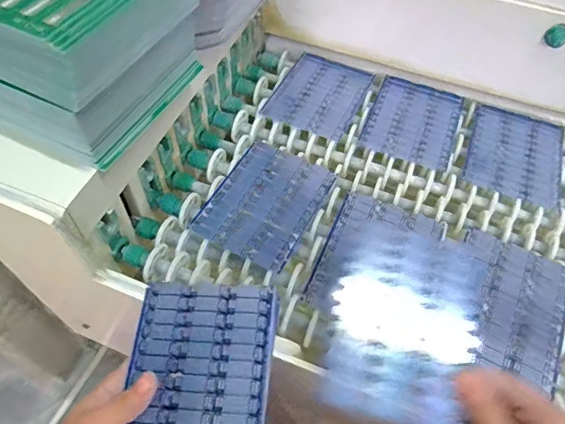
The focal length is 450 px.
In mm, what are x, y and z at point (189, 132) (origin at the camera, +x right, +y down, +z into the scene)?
(-108, -92, 520)

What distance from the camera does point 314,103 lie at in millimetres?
574

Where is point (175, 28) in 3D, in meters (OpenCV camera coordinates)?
(-0.091, -0.157, 0.383)

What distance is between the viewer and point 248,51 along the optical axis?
24.39 inches

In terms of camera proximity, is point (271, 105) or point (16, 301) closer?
point (271, 105)

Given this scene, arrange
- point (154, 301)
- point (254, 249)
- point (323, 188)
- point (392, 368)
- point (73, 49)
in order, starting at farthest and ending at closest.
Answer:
point (323, 188) → point (254, 249) → point (154, 301) → point (392, 368) → point (73, 49)

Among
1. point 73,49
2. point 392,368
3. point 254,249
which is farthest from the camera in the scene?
point 254,249

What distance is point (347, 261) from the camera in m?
0.443

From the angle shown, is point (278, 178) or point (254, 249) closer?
point (254, 249)

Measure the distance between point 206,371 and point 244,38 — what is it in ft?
1.421

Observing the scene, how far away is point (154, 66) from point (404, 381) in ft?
1.055

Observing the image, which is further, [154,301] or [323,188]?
[323,188]

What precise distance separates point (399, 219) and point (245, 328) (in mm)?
215

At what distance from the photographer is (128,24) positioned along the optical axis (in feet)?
1.063

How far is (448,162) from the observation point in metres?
0.521

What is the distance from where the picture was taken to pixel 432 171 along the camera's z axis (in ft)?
1.703

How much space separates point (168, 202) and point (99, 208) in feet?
0.361

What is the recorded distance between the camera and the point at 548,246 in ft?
1.579

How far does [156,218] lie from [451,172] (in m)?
0.343

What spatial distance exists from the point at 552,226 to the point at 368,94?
0.270 m

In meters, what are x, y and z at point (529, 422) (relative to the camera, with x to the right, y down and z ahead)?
(0.161, 0.137, 0.291)

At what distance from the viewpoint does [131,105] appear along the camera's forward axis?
380 millimetres
